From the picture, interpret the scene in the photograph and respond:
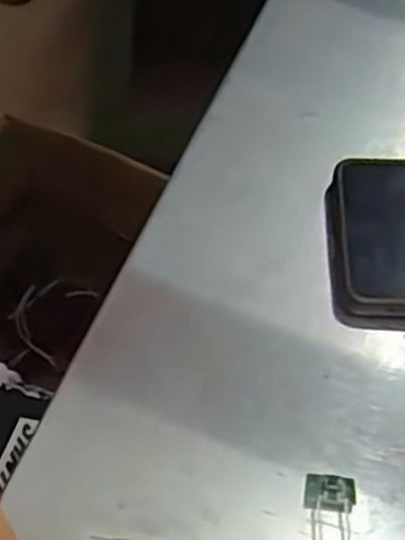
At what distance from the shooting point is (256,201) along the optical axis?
37.6cm

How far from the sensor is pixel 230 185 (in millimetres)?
376

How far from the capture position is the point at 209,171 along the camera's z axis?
0.378 metres

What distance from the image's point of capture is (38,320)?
1.135 metres

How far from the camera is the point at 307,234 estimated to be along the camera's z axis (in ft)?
1.229

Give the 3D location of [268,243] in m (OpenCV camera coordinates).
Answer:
(0.032, -0.013, 0.380)

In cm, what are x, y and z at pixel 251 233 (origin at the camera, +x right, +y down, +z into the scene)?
(2.4, -1.8, 38.1)

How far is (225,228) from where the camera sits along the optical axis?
0.383 metres

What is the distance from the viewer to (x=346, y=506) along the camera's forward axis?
274mm

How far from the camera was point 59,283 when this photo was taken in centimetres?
110.5

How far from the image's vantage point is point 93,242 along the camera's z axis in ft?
3.366

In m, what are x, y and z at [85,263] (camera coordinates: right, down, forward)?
(-0.162, -0.009, 1.066)
